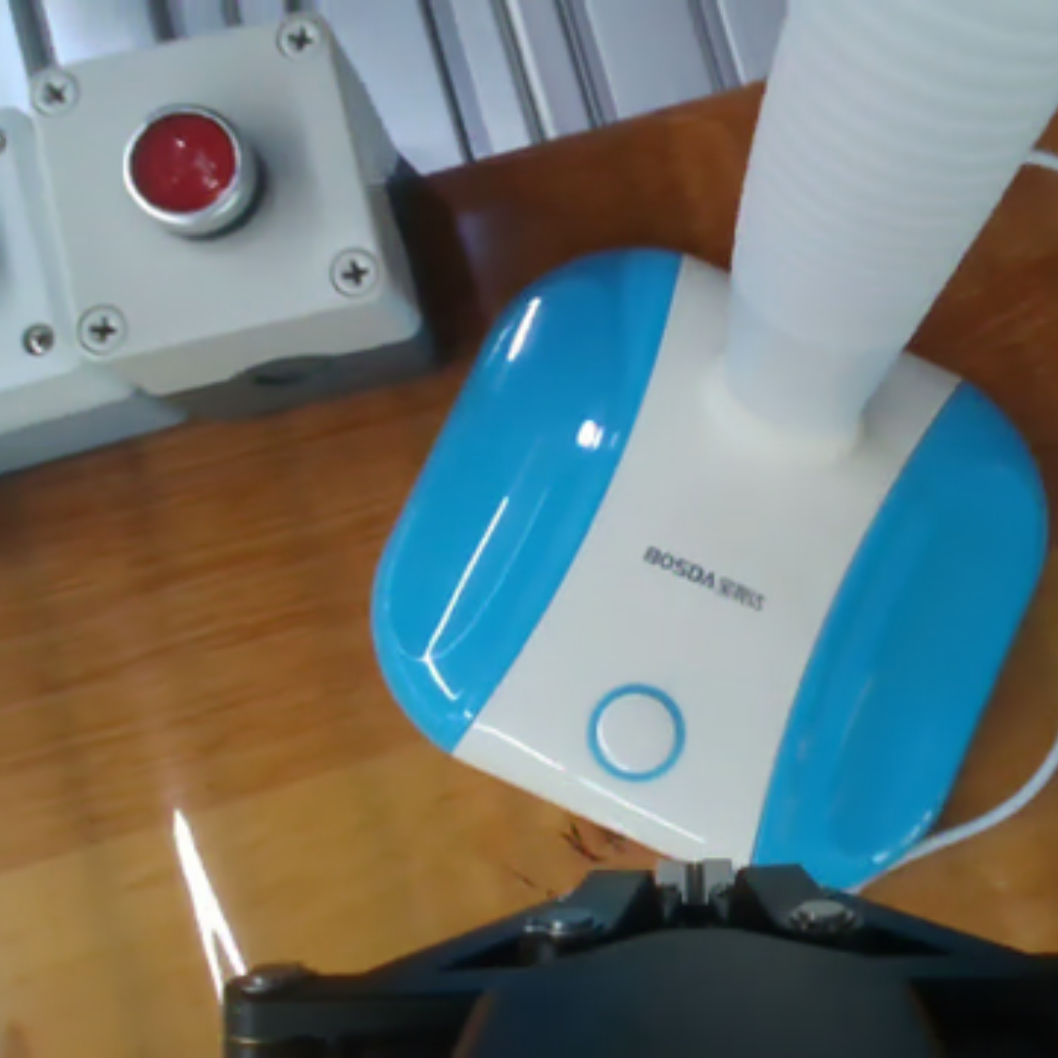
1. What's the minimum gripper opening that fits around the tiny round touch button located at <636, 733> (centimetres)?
2.4 cm
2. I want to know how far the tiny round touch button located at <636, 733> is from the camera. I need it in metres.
0.355 m
